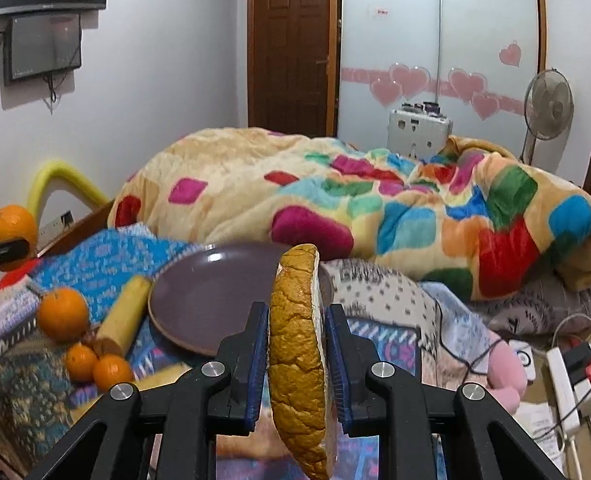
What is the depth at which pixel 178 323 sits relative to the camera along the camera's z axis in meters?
0.27

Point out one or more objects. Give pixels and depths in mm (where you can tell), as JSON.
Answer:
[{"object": "power strip", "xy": [567, 385]}, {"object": "brown-crusted fruit slice", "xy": [295, 355], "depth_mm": 87}, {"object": "dark purple plate", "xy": [210, 292], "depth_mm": 320}, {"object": "yellow banana-like fruit", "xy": [125, 314], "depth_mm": 248}, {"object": "colourful quilt", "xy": [375, 220], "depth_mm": 574}]

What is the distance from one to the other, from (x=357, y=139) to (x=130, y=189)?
1.66 metres

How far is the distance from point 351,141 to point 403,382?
7.031 ft

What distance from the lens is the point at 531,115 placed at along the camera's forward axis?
3.702 ft

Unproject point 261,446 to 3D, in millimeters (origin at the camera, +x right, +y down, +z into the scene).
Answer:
(-23, 140, 168)

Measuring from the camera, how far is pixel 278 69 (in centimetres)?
245.6

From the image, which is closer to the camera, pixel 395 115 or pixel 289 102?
pixel 395 115

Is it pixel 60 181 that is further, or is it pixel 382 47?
pixel 382 47

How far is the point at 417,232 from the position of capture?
0.55 metres

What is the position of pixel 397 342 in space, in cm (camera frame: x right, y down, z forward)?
(9.6, 9.7, 26.1)

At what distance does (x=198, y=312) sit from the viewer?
0.29m

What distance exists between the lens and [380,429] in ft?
0.20

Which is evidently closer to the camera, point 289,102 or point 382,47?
point 382,47

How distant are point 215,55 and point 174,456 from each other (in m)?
2.70

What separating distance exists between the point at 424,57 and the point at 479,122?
57.4cm

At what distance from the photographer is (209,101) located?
2.23 meters

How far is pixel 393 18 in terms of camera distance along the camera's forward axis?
152.2 cm
